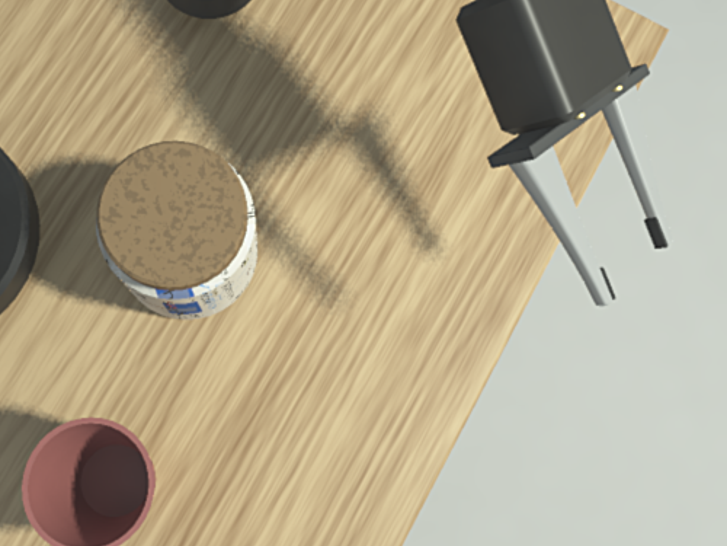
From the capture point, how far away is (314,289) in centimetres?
60.3

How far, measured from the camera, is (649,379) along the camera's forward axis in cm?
131.7

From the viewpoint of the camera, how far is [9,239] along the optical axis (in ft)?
1.823

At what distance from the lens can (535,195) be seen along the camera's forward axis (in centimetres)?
41.5

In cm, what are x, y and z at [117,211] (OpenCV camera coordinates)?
(-13.3, -3.3, 49.3)

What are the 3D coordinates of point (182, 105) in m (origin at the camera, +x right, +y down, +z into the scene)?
(-0.122, -0.113, 0.618)

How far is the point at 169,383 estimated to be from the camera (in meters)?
0.583

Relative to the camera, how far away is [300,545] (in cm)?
57.3

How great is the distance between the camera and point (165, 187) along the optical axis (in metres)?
0.498

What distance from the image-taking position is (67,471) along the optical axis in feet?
1.764

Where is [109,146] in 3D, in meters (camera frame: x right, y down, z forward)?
(-0.170, -0.084, 0.608)

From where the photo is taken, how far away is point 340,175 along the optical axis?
619mm

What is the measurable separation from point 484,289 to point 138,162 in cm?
24.1
